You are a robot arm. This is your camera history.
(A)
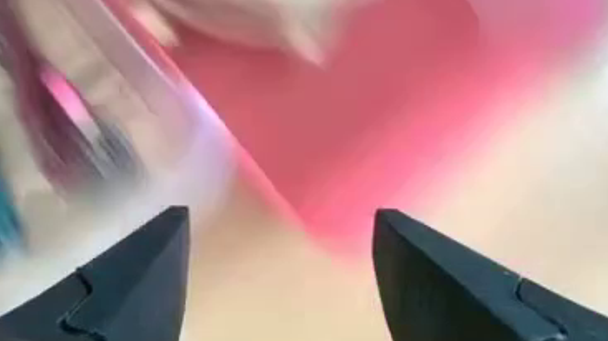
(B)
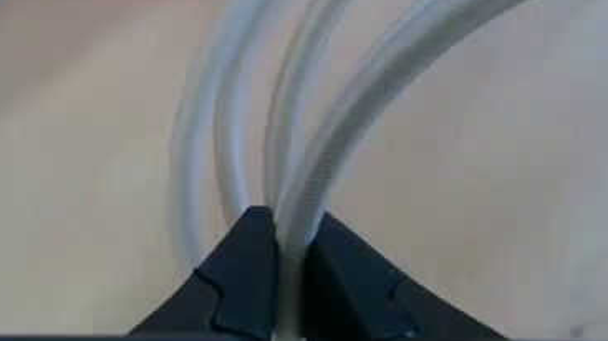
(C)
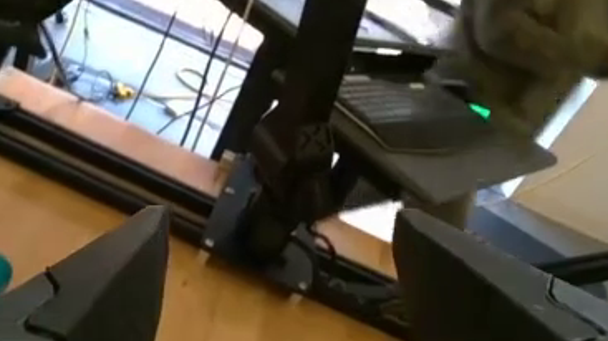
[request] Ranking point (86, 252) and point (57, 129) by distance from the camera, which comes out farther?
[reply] point (57, 129)
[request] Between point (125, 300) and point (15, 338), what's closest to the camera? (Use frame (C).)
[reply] point (15, 338)
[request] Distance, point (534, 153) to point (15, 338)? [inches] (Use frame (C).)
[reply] around 49 in
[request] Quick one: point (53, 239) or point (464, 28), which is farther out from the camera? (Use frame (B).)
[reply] point (53, 239)
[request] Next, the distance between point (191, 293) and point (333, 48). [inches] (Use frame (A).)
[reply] around 6 in
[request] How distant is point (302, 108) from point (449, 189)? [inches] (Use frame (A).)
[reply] around 4 in
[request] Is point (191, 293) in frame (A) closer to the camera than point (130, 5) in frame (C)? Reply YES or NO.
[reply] YES
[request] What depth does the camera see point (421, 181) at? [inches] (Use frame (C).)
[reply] around 32 in
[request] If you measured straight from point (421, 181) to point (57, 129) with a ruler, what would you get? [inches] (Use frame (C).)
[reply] around 20 in
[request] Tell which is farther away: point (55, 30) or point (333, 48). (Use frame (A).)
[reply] point (333, 48)
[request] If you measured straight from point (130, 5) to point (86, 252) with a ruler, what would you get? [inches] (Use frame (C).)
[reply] around 132 in
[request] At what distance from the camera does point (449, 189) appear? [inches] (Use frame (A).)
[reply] around 12 in
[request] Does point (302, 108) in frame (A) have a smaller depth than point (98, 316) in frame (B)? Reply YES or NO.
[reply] NO
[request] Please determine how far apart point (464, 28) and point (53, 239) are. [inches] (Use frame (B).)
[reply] around 8 in
